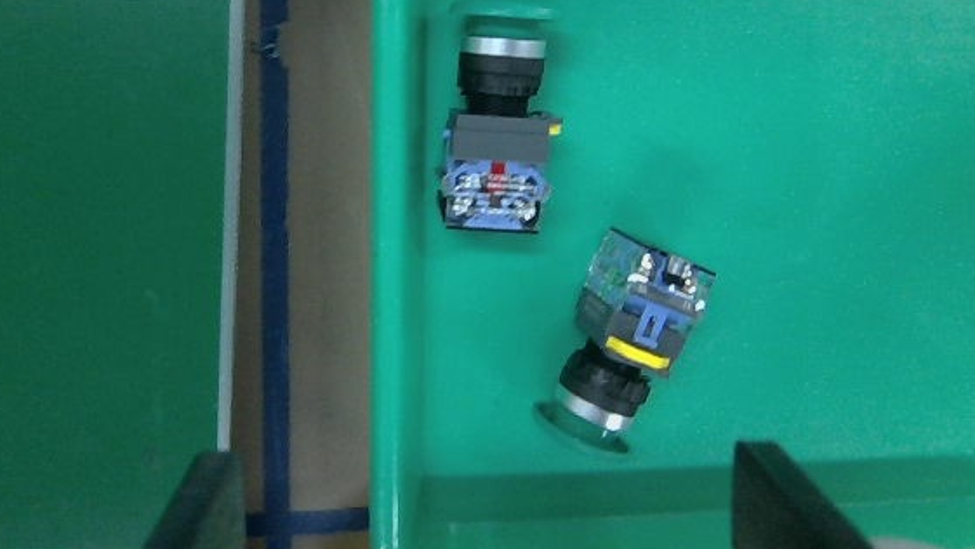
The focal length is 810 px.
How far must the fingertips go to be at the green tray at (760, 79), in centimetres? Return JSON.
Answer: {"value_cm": 20.8}
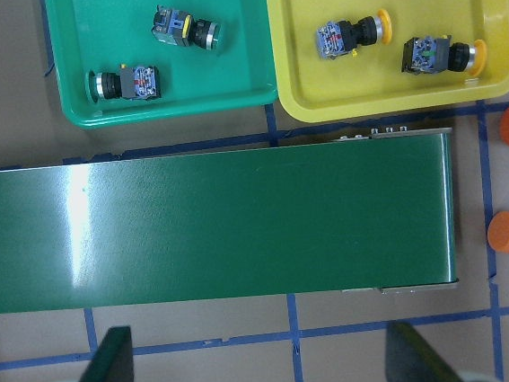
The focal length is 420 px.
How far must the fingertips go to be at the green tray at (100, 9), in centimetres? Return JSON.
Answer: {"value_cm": 43.9}
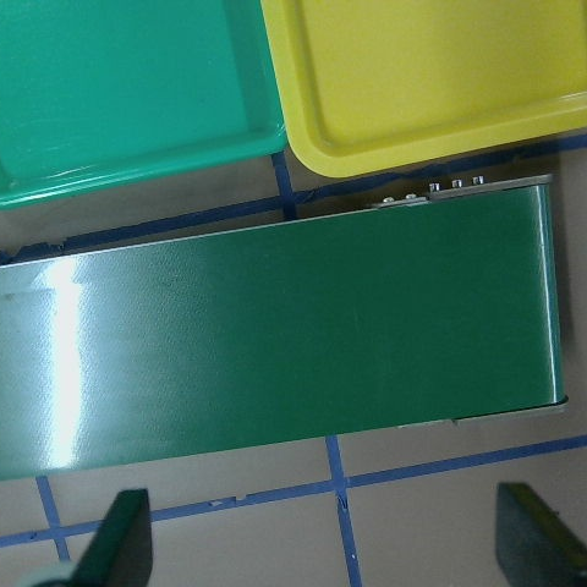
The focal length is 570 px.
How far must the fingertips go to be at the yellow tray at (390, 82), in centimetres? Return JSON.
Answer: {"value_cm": 34.4}
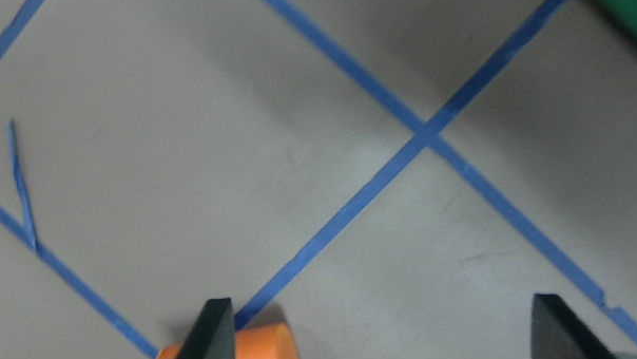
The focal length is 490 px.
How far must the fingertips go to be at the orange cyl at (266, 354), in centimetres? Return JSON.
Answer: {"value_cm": 15.9}
